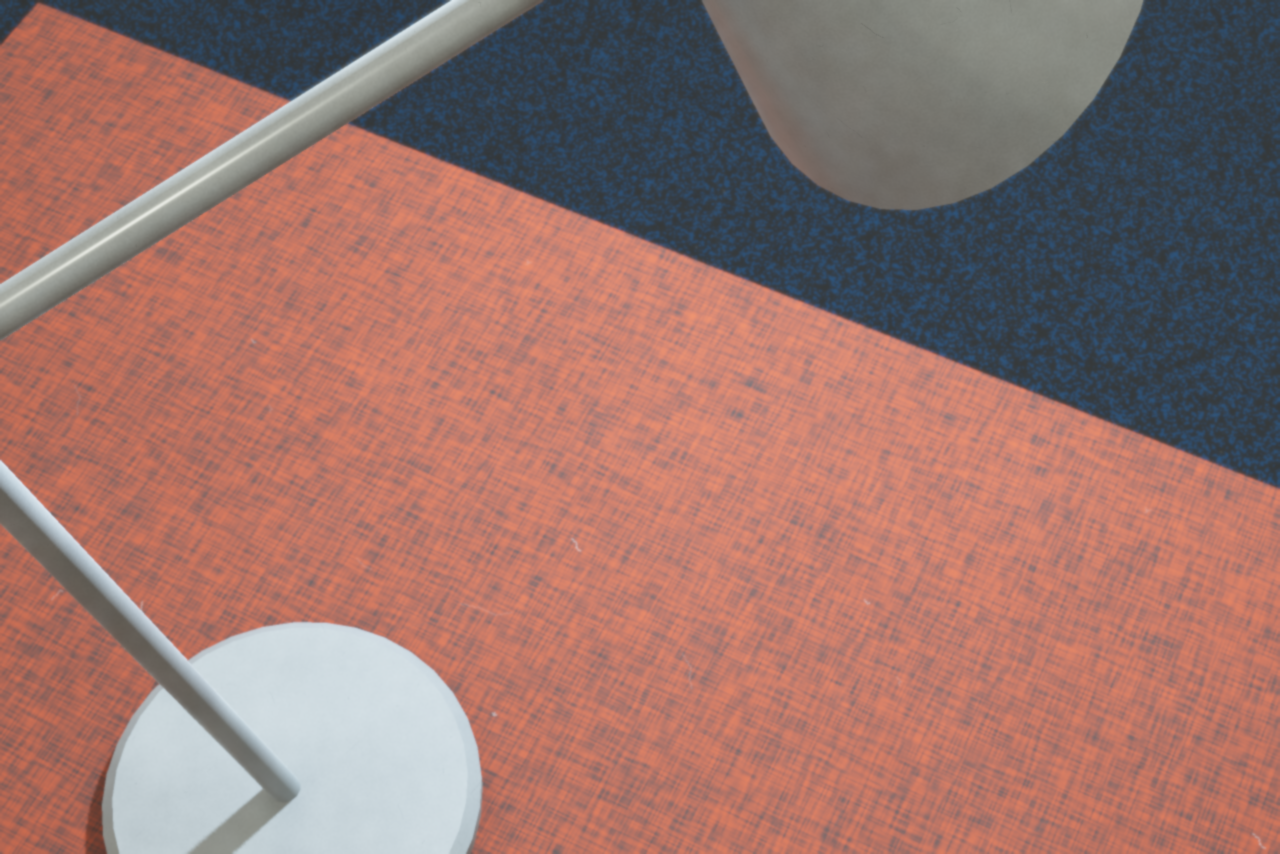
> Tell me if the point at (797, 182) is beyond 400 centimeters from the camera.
no
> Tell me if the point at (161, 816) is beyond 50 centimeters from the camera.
yes
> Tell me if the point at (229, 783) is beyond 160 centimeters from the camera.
no
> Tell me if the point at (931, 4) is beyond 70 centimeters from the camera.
no
